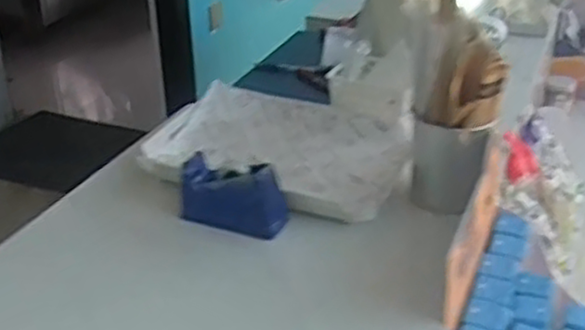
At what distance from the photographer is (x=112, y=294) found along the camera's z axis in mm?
936

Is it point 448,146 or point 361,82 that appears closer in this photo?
point 448,146

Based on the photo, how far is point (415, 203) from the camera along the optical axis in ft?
3.518

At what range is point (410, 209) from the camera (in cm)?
104.9

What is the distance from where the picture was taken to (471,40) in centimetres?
92.3

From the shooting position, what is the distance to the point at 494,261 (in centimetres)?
100.1

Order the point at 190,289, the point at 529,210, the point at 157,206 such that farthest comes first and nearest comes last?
the point at 529,210, the point at 157,206, the point at 190,289

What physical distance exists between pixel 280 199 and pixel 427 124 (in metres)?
0.220

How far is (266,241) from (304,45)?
2.479 ft

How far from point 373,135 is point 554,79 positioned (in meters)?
0.848

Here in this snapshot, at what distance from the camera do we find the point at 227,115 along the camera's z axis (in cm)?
124.4

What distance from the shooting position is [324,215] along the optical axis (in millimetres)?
1005

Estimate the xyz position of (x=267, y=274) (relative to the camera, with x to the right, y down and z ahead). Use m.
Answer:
(-0.031, 0.136, 0.929)

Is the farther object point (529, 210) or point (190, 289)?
point (529, 210)

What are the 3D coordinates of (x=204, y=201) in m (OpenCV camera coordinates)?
(-0.118, 0.049, 1.001)

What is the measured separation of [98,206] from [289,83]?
51.6 centimetres

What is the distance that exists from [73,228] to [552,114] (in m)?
1.143

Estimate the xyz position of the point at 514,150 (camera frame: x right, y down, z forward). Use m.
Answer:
(0.363, -0.024, 1.219)

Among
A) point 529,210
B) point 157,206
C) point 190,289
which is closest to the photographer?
point 190,289

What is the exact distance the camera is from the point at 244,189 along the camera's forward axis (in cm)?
97.2

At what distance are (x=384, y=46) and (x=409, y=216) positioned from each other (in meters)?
0.360

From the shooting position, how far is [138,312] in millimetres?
908

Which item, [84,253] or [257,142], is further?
[257,142]
